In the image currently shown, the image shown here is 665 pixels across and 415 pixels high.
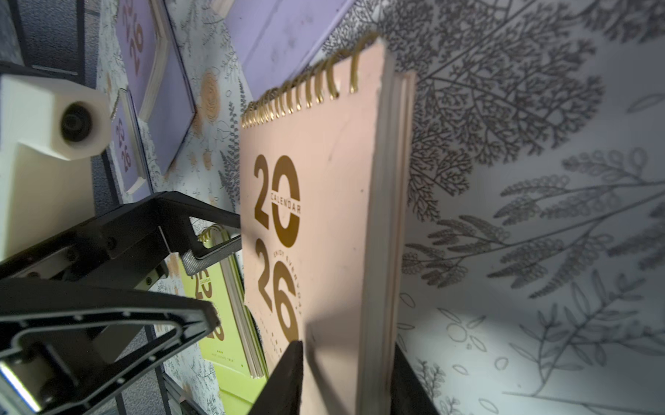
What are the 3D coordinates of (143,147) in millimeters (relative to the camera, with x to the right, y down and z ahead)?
(-317, -93, 424)

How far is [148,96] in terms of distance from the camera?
319 mm

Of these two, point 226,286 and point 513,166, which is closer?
point 513,166

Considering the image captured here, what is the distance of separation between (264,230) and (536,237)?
115mm

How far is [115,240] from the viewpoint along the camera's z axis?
158mm

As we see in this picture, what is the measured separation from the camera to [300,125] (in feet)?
0.289

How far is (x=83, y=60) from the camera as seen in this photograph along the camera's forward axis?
596 mm

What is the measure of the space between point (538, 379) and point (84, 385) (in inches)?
7.36

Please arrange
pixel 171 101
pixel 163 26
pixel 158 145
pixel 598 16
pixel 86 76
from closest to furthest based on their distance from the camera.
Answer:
1. pixel 598 16
2. pixel 163 26
3. pixel 171 101
4. pixel 158 145
5. pixel 86 76

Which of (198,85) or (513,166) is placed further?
(198,85)

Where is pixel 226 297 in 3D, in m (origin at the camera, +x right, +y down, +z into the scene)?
(-0.098, 0.078, 0.232)

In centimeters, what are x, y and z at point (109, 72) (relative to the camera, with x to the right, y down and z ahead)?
(-44.2, -25.0, 50.7)

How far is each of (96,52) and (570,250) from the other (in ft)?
2.818

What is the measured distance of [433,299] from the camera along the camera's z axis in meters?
0.109

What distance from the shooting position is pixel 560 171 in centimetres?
7.5

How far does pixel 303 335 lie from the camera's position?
9.6 centimetres

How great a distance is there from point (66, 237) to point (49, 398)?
0.251 ft

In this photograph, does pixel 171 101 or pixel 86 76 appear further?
pixel 86 76

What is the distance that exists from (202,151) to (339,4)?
19.7cm

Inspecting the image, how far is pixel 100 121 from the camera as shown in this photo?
14.2 centimetres

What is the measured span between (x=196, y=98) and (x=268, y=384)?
10.09 inches

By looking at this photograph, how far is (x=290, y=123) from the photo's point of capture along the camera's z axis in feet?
0.310

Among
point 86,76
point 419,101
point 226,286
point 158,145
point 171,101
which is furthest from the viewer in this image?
point 86,76
